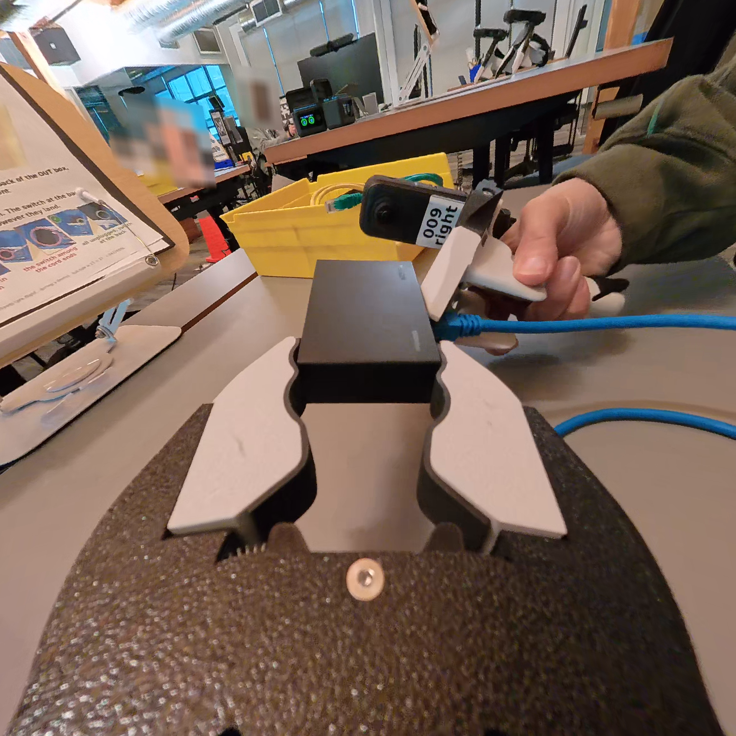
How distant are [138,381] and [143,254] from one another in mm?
140

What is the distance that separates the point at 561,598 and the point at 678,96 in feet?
0.97

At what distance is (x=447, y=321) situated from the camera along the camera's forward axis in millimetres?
151

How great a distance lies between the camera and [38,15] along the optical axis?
145.42 inches

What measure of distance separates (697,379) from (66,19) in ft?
26.98

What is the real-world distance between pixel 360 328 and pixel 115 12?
8.10 meters

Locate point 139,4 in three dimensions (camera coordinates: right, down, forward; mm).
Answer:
(-3425, -5450, 4633)

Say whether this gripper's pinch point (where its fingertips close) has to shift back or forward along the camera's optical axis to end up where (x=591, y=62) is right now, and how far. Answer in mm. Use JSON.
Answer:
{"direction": "forward", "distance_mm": 323}

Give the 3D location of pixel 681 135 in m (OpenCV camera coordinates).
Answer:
(0.191, -0.142, 0.189)

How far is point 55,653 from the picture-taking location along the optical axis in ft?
0.15

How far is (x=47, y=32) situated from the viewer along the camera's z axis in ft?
14.78

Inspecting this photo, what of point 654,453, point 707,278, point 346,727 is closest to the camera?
point 346,727

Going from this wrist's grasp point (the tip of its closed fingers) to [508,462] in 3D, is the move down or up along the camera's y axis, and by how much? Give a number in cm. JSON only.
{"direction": "down", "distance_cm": 3.3}

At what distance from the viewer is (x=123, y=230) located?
1.077 feet

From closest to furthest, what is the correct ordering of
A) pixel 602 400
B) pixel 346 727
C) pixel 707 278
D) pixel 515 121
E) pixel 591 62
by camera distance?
pixel 346 727 < pixel 602 400 < pixel 707 278 < pixel 591 62 < pixel 515 121

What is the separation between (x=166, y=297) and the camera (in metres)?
0.56

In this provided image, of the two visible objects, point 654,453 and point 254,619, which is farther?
point 654,453

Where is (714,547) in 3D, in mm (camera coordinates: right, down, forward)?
(149, 77, 133)

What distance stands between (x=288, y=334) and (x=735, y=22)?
144.2 centimetres

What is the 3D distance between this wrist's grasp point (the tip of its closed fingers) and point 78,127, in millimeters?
440

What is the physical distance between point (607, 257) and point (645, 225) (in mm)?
26

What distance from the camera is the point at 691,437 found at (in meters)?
0.17

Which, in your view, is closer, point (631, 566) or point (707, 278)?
point (631, 566)

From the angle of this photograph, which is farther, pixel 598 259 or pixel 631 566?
pixel 598 259

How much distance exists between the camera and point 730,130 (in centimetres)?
17.9

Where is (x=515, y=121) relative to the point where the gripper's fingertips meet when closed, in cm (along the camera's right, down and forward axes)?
(26.9, -43.7, 41.8)

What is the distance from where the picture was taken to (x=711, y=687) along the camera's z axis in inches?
4.14
